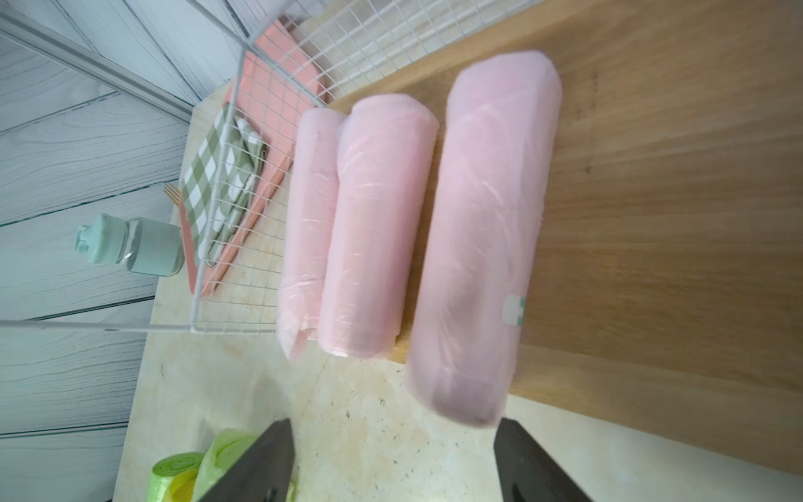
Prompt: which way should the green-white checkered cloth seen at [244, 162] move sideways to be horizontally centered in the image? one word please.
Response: Right.

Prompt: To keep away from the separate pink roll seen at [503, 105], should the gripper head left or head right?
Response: Left.

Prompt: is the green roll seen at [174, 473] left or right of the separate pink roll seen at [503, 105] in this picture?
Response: Left.

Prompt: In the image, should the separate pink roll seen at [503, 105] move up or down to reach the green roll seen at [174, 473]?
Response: Down.

